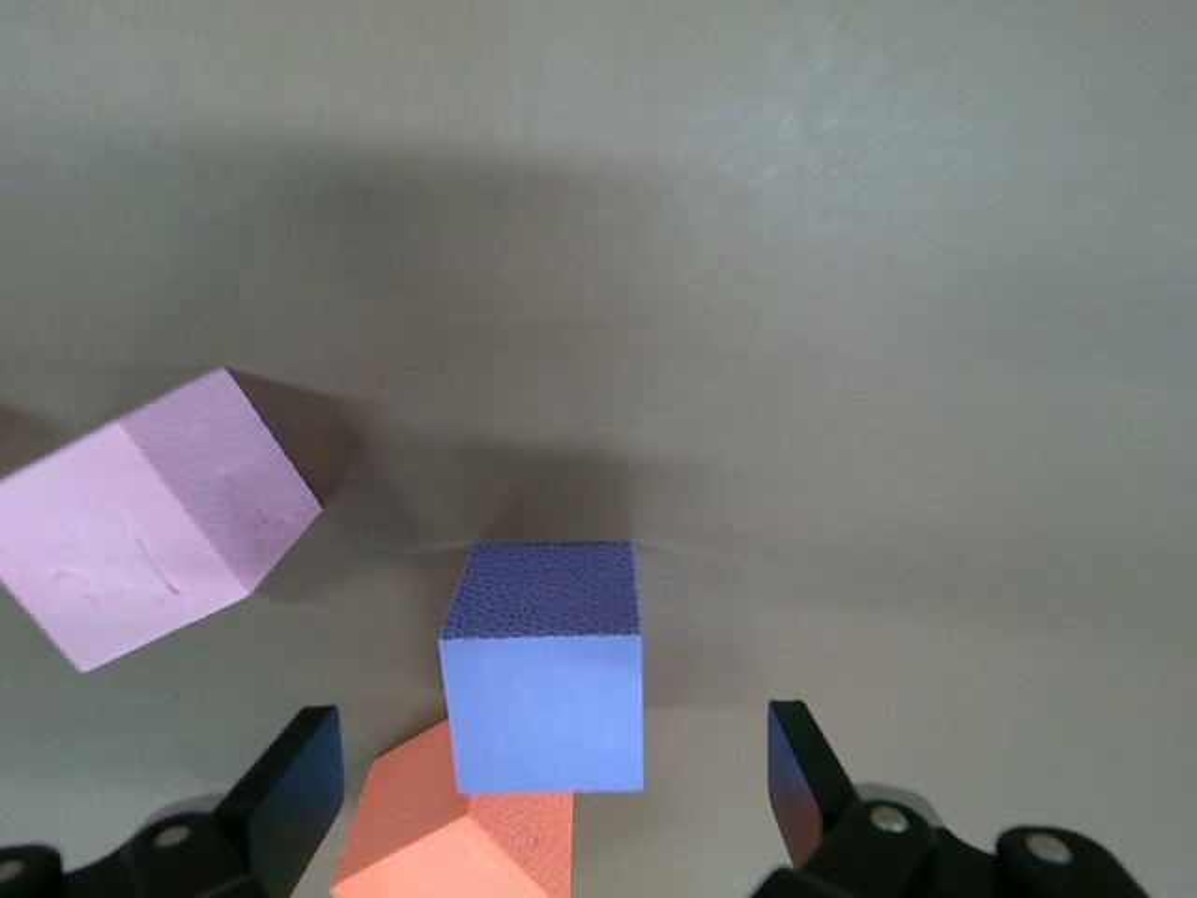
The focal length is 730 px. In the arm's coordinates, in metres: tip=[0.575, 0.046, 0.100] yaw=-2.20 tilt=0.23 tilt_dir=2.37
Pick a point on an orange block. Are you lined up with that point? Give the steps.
Orange block: pixel (421, 840)
Where the gripper would land: (579, 519)
Error right in the picture ≈ -0.052 m
Error up in the picture ≈ -0.091 m
Picture right, in the arm's axes = (cos(yaw), sin(yaw)) = (cos(-2.20), sin(-2.20)) = (-0.589, -0.808)
Picture up, in the arm's axes = (-sin(yaw), cos(yaw)) = (0.808, -0.589)
Move = error right · picture right + error up · picture up = -0.052 · (-0.589, -0.808) + (-0.091) · (0.808, -0.589) = (-0.043, 0.096) m
Goal = tip + move = (0.575, 0.046) + (-0.043, 0.096) = (0.532, 0.142) m
Length of the move = √((-0.043)² + 0.096²) = 0.105 m
Lined up (within 0.02 m)? 0.105 ≥ 0.02, so no
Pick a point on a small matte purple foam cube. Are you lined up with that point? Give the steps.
Small matte purple foam cube: pixel (543, 659)
Where the gripper would land: (579, 519)
Error right in the picture ≈ -0.009 m
Error up in the picture ≈ -0.019 m
Picture right, in the arm's axes = (cos(yaw), sin(yaw)) = (cos(-2.20), sin(-2.20)) = (-0.589, -0.808)
Picture up, in the arm's axes = (-sin(yaw), cos(yaw)) = (0.808, -0.589)
Move = error right · picture right + error up · picture up = -0.009 · (-0.589, -0.808) + (-0.019) · (0.808, -0.589) = (-0.010, 0.018) m
Goal = tip + move = (0.575, 0.046) + (-0.010, 0.018) = (0.565, 0.064) m
Length of the move = √((-0.010)² + 0.018²) = 0.021 m
Lined up (within 0.02 m)? 0.021 ≥ 0.02, so no
